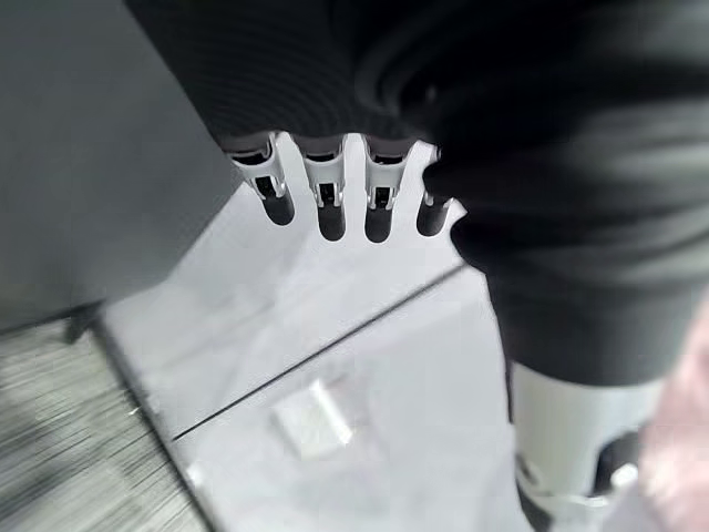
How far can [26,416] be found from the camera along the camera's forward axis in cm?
51.7

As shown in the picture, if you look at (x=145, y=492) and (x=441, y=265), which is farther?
(x=145, y=492)

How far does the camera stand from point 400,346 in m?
0.383

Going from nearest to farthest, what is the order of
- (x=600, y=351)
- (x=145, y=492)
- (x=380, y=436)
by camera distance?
1. (x=600, y=351)
2. (x=380, y=436)
3. (x=145, y=492)

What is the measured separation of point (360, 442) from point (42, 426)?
0.488m

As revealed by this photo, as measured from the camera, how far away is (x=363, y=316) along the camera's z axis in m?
0.393

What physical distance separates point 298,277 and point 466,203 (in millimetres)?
364

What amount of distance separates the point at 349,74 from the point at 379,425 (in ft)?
1.349

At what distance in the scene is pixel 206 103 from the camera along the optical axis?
2.97 inches

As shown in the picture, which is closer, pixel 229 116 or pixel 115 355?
pixel 229 116

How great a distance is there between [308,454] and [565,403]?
1.533ft

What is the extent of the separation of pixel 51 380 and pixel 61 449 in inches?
4.28

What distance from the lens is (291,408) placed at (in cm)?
47.4

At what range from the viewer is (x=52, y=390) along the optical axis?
1.818ft

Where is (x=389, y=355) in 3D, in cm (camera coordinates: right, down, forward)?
(3.0, 7.8, 39.1)

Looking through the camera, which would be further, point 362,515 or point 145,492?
point 145,492

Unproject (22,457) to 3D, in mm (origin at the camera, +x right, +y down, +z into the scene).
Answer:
(-486, 245, 494)

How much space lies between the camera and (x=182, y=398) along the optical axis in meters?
0.573

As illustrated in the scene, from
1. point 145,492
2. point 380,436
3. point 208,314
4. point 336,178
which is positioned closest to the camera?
point 336,178

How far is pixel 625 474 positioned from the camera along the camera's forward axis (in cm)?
8.5

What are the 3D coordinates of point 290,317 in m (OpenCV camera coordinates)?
(-0.091, 0.040, 0.438)

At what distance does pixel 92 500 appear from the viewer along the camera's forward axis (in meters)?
0.527

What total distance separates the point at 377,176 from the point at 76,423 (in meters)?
0.673
